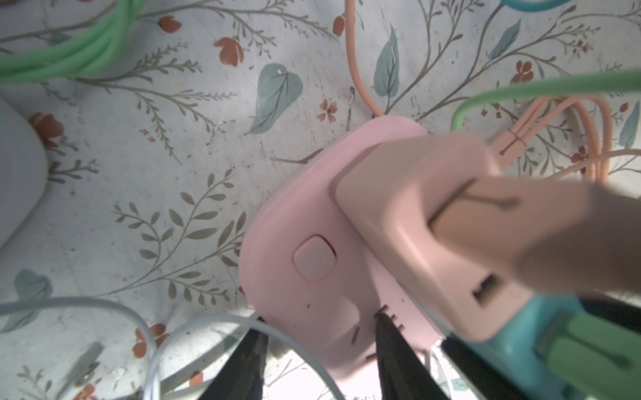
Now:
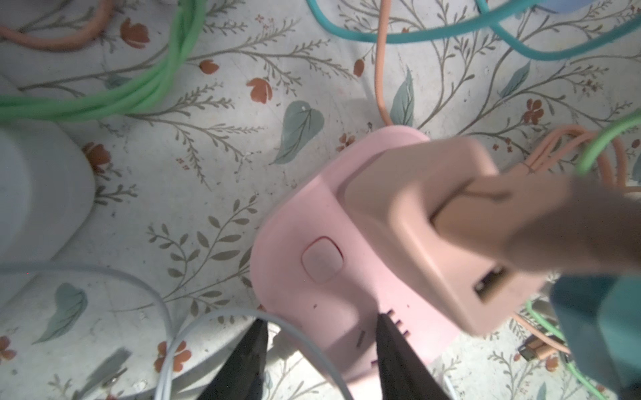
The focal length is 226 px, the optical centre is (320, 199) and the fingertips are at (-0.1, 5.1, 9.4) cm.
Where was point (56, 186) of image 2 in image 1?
out of view
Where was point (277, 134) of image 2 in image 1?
[252, 101]
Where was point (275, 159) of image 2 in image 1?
[251, 128]
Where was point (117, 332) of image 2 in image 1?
[89, 318]
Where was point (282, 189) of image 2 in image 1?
[260, 162]
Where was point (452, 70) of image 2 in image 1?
[439, 29]
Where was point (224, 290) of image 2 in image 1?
[203, 270]
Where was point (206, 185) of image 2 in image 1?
[175, 158]
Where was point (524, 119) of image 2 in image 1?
[514, 83]
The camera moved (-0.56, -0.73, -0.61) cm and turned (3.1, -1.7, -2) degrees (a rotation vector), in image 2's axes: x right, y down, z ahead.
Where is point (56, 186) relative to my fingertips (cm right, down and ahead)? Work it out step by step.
Same point in image 1: out of view, so can't triangulate
Estimated depth ≈ 8.0 cm
Right of the camera = (x - centre x) · depth / focal length = (56 - 320) · 8.0 / 226 = -9.3 cm
Down from the camera = (y - centre y) · depth / focal length = (186 - 199) · 8.0 / 226 = -0.5 cm
From the fingertips = (right, down, depth) - fingertips = (-9.3, -0.5, 8.0) - (-0.1, 5.1, 9.4) = (-9.2, -5.6, -1.4) cm
If I closed now, would that point be between the fingertips? no
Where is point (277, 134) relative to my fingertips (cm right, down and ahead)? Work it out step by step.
Same point in image 1: (252, 101)
Lens distortion: small
With the camera's turn undone = (252, 101) rotated by (-3.1, 1.7, 2) degrees = (264, 114)
Disparity in y = 114 - 134 = -20 px
Pixels from centre = 114 - 199 = -85 px
Depth = (focal length · move down - pixels from centre · move ahead) / disparity = (226 · (-0.73) - (-85) · (-0.61)) / (-20) = (-164.98 - 51.85) / (-20) = -216.83 / (-20) = 10.8 cm
Right of the camera ≈ -2.0 cm
Down from the camera ≈ -2.9 cm
From the fingertips = (right, down, depth) - fingertips = (-2.0, -2.9, 10.8) - (-0.1, 5.1, 9.4) = (-1.9, -8.0, 1.4) cm
If I closed now, would that point be between the fingertips? no
